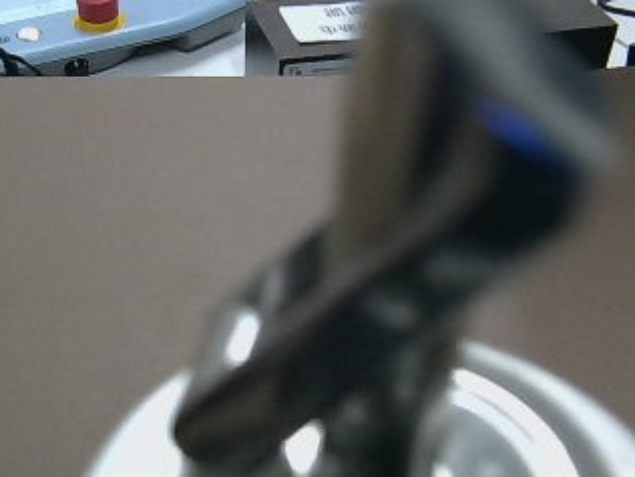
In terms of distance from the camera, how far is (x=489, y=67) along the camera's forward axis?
0.109 m

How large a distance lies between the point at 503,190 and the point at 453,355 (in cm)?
4.9

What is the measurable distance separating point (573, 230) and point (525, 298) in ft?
0.127

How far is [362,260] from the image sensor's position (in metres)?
0.128

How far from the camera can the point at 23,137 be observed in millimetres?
404

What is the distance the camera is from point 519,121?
0.110 meters

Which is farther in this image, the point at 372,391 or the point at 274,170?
the point at 274,170

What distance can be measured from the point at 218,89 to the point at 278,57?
11.5cm

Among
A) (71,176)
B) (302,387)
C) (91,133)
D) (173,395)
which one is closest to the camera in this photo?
(302,387)

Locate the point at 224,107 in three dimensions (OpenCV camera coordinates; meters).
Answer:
(-0.044, -0.061, 0.434)

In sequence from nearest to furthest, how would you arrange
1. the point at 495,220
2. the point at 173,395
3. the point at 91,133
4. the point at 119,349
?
the point at 495,220 → the point at 173,395 → the point at 119,349 → the point at 91,133

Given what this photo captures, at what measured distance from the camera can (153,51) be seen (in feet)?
2.241

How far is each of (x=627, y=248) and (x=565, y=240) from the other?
0.027m

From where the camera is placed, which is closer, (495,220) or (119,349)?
(495,220)

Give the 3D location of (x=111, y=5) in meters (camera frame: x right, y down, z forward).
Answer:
(-0.140, -0.158, 0.634)

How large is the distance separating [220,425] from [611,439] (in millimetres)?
176

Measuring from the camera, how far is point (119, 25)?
0.644 meters

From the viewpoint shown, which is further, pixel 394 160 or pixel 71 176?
pixel 71 176

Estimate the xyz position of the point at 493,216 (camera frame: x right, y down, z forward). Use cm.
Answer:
(2.2, -0.3, 11.6)

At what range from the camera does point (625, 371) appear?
318 millimetres

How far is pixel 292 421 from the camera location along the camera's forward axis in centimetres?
15.2

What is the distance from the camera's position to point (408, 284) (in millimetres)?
125
